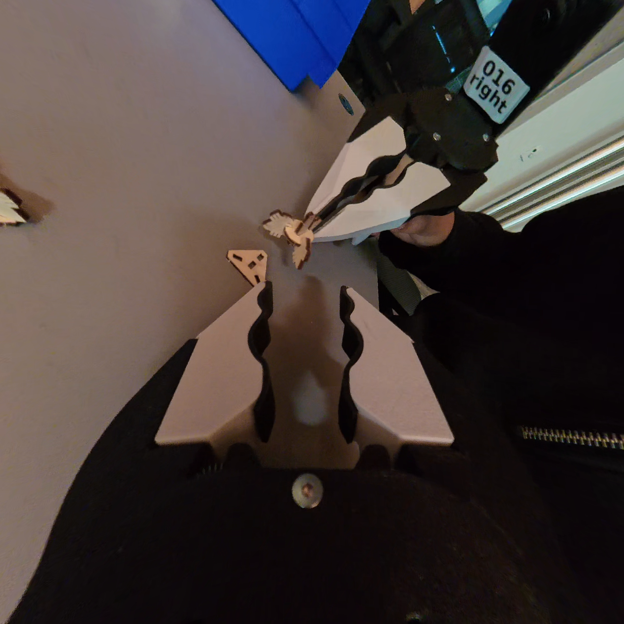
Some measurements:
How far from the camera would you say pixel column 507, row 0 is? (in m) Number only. 3.456
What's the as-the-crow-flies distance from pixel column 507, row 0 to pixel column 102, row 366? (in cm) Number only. 594.8
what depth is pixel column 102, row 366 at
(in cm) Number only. 9.9
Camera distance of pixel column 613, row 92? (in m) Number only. 1.976
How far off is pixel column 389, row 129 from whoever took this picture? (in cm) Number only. 17.1
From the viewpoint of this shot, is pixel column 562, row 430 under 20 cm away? yep
